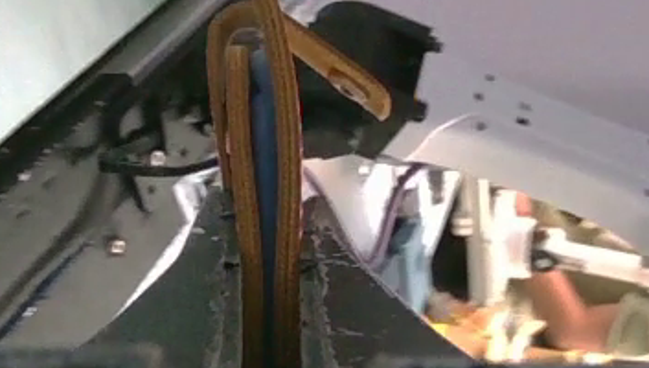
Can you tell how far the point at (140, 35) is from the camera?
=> Roughly 0.467 meters from the viewpoint.
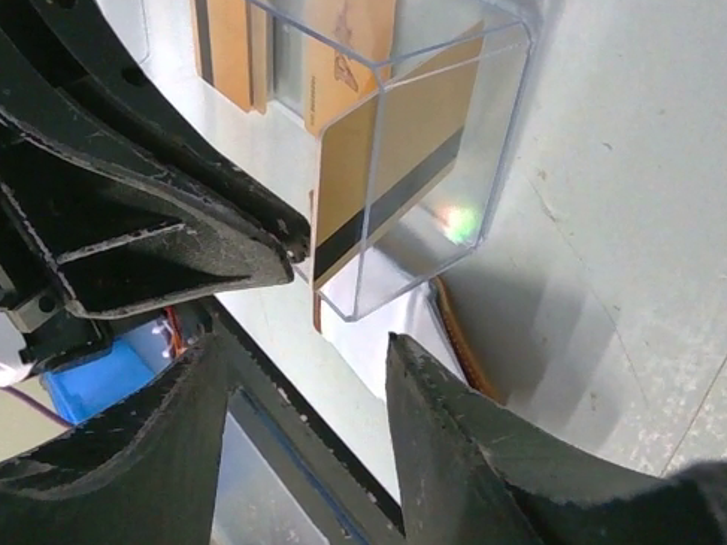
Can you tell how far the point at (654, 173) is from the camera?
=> Roughly 0.184 meters from the viewpoint.
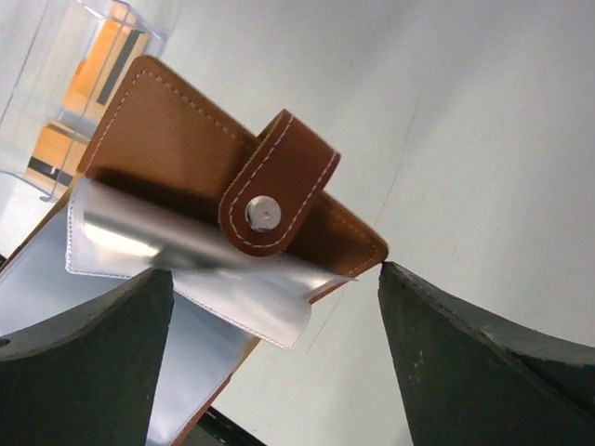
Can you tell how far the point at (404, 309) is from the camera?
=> Roughly 0.123 meters from the viewpoint.
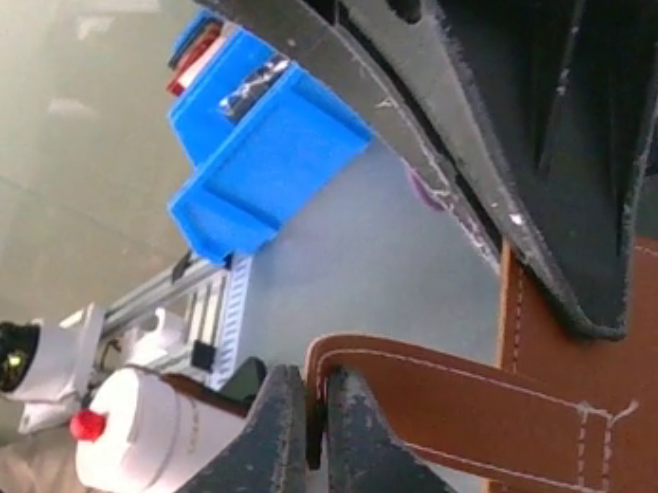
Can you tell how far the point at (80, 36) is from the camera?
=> Roughly 1.408 meters from the viewpoint.
